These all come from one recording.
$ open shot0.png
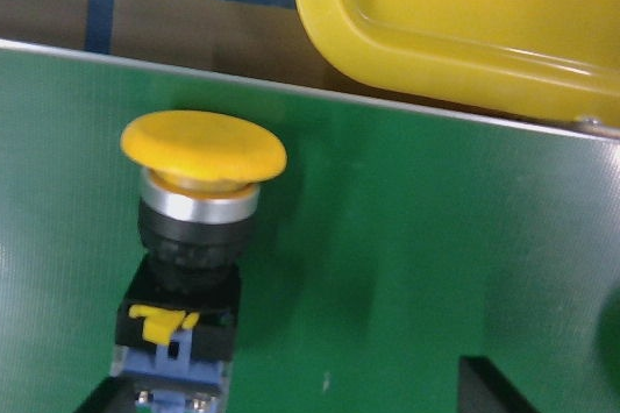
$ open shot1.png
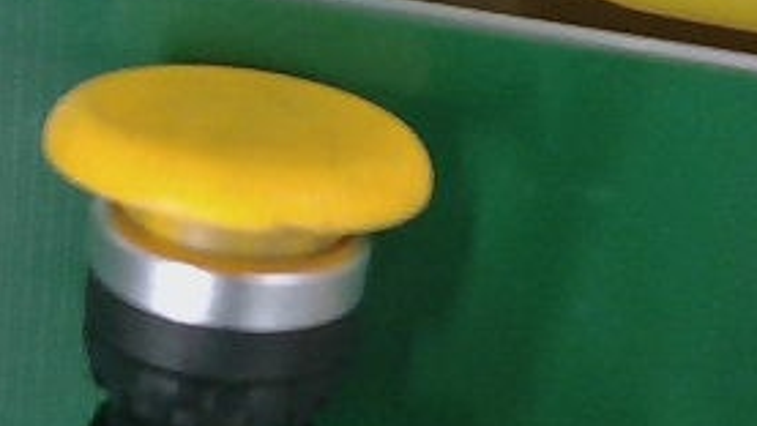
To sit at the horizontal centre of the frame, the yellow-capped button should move right.
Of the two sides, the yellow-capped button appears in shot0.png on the left.
